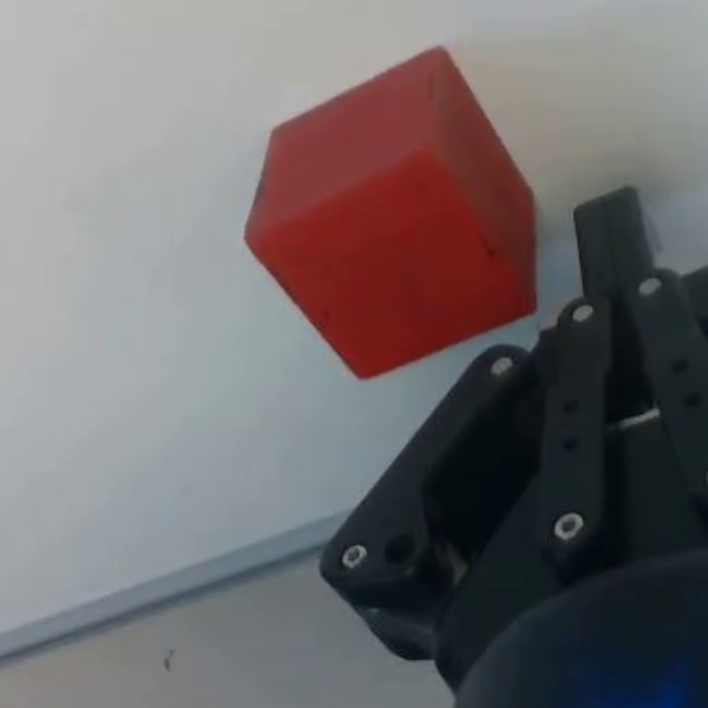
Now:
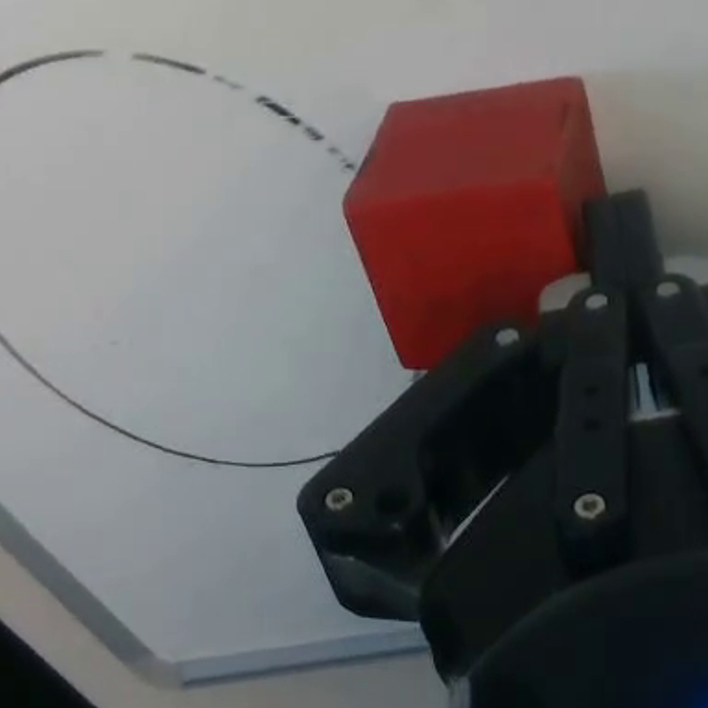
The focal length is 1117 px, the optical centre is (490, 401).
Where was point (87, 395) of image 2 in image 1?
out of view
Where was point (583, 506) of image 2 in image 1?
moved
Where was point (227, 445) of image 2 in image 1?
out of view
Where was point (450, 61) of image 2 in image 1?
out of view
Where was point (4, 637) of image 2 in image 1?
out of view
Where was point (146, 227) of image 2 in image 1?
out of view
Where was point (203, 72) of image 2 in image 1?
out of view
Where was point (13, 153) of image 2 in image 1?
out of view
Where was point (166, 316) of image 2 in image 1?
out of view
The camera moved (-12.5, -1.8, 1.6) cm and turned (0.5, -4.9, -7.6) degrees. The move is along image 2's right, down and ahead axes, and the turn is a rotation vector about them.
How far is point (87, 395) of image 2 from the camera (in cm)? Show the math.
Same point in image 1: out of view, so can't triangulate
Estimated depth ≈ 38.6 cm
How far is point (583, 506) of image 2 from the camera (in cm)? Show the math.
Same point in image 1: it moved, so can't triangulate
Estimated depth ≈ 14.9 cm
